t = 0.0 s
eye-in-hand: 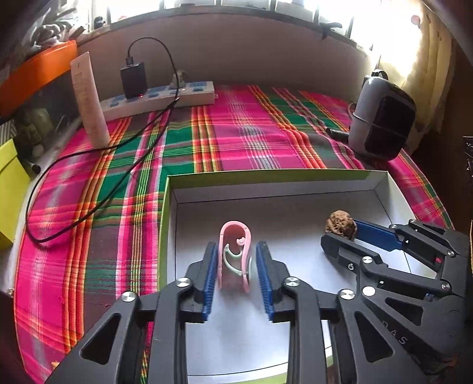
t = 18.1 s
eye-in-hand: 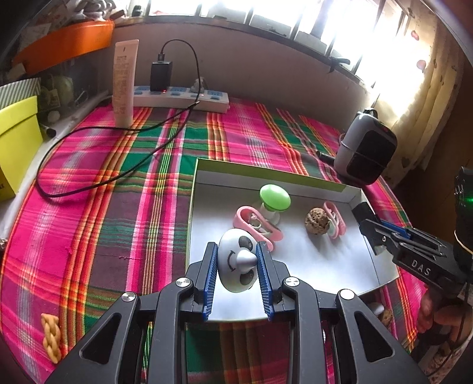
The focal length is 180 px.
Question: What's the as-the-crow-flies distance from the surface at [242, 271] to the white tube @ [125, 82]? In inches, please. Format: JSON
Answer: {"answer_in": 11.2}

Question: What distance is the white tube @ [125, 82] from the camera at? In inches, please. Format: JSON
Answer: {"answer_in": 7.4}

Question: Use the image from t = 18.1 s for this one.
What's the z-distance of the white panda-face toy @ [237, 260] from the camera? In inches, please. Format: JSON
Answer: {"answer_in": 4.3}

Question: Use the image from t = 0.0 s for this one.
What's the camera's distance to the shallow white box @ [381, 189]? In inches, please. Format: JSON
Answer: {"answer_in": 6.9}

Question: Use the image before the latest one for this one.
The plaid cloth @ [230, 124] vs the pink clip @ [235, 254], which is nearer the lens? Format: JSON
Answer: {"answer": "pink clip"}

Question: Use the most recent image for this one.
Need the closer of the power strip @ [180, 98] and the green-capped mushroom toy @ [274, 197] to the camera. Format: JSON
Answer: {"answer": "green-capped mushroom toy"}

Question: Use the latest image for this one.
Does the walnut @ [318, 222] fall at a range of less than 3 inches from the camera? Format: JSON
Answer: {"answer": false}

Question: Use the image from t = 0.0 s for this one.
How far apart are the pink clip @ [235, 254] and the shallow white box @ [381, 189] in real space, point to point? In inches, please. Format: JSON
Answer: {"answer_in": 7.7}

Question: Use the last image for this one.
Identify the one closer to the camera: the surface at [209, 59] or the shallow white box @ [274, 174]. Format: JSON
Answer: {"answer": "shallow white box @ [274, 174]"}

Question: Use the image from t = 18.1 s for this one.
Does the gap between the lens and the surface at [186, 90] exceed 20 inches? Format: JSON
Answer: {"answer": false}

